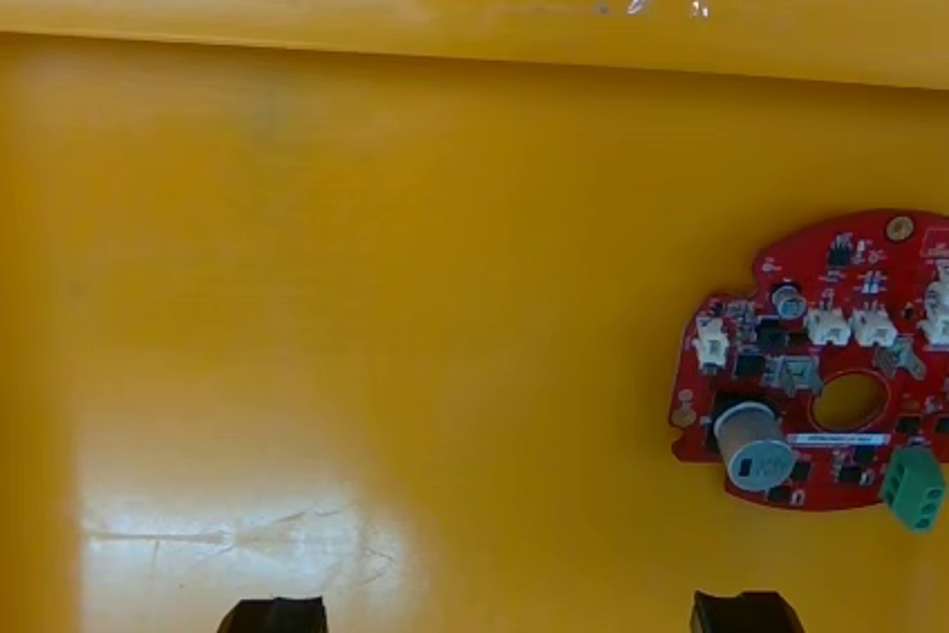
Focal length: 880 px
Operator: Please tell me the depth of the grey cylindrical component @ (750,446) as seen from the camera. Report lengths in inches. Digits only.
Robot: 8.1
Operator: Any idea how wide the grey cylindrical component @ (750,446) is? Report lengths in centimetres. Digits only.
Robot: 1.5
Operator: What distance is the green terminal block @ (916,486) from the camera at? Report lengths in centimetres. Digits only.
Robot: 22.1
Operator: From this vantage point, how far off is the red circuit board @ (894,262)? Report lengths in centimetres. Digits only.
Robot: 20.5
